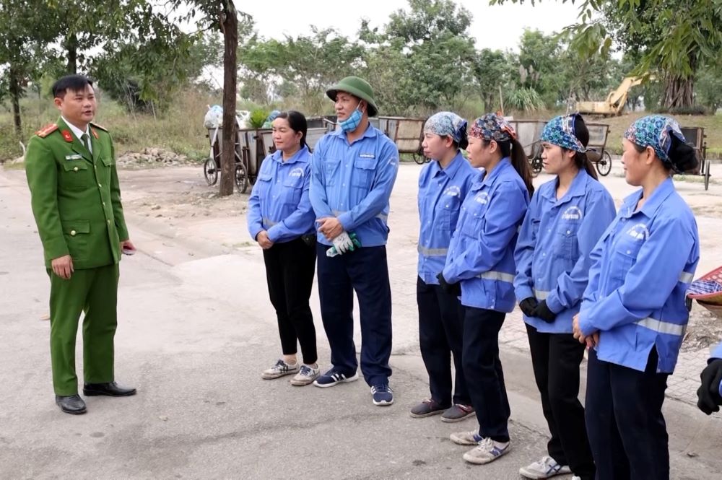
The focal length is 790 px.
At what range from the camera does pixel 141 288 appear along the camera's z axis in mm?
8336

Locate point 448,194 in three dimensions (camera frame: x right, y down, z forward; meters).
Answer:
(0.48, -0.25, 4.36)

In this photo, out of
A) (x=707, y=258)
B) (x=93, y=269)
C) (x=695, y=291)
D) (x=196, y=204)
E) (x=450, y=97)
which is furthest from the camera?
(x=450, y=97)

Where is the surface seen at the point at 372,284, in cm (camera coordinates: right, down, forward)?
(7, 27, 489)

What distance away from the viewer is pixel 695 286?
9.34 ft

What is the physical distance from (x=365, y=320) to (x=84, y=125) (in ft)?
6.91

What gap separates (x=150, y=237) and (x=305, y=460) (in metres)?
8.40

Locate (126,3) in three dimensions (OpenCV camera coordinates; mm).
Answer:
(-4260, -4306, 14422)

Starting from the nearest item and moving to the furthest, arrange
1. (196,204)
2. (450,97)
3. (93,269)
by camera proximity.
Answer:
(93,269) → (196,204) → (450,97)

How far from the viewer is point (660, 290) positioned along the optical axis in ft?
9.43

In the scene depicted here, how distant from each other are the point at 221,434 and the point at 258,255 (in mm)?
5582

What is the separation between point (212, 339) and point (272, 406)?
1.64 m

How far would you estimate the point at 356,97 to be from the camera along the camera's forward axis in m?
4.89

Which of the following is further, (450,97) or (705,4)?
(450,97)

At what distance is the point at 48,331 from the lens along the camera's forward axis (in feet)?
21.7

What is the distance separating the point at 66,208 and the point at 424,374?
2.61 meters

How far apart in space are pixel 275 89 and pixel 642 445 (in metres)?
36.2

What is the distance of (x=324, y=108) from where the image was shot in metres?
31.0

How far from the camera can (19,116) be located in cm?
3088

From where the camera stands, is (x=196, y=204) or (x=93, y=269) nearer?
(x=93, y=269)

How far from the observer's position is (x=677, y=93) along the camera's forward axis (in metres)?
37.7

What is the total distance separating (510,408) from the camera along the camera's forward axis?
486 cm

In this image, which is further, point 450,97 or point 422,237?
point 450,97
